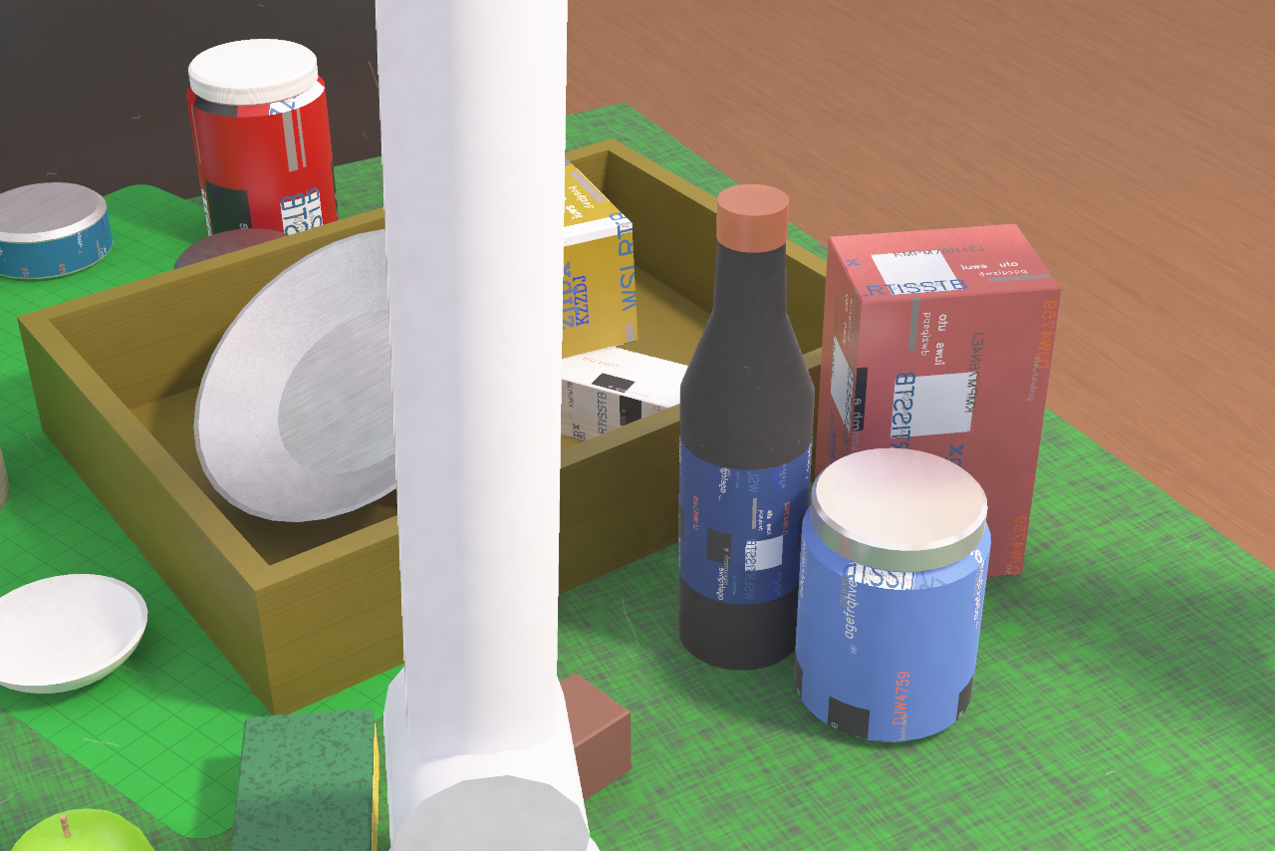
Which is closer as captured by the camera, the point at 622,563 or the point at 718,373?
the point at 718,373

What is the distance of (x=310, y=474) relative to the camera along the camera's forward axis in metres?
0.937

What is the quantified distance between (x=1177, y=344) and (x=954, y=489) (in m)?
1.618

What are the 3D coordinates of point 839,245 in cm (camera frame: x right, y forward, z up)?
(9.6, 85.2, 8.6)

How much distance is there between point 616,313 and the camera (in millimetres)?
1004

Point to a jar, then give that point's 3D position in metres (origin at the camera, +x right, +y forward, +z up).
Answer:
[262,138], at (-0.241, 1.149, 0.185)

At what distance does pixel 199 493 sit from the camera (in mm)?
841

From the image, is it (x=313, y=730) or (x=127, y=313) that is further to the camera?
(x=127, y=313)

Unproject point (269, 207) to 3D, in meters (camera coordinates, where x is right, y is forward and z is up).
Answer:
(-0.242, 1.175, 0.143)

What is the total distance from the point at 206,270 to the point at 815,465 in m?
0.370

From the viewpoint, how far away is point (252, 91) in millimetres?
1134

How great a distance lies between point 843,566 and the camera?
0.759 meters

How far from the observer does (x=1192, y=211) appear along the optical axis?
2608mm

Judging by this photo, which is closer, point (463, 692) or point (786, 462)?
point (463, 692)

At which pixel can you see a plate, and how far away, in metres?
(305, 390), 0.973 metres

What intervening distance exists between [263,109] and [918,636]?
0.597m

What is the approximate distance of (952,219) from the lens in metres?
2.592

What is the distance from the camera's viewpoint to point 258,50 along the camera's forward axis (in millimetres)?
1181

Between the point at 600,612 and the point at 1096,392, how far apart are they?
1.441 m
